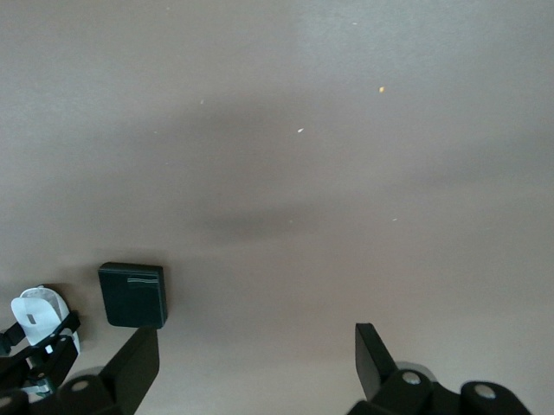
What's the difference between how far the point at 3,249 is and how far the point at 59,105 is from the camera? No need to be exact. Tell me briefly. Something like 0.07 meters.
Which is farther away in this picture, the point at 530,74 or the point at 339,291? Tell me briefly. The point at 339,291 is more distant.
Given the point at 269,52 and the point at 86,221, return the one closer to the camera. Tell me briefly. I'd say the point at 269,52.
What is the depth value of the point at 137,378? No need to be exact. Tell me briefly. 0.13 meters.
how far the point at 59,105 from the point at 86,221
No need to be exact. Tell me briefly. Looks like 0.13 meters.
What's the as-the-crow-flies distance from the point at 137,378 to the point at 530,74? No need to be exact. Tell me briefly. Looks like 0.37 meters.
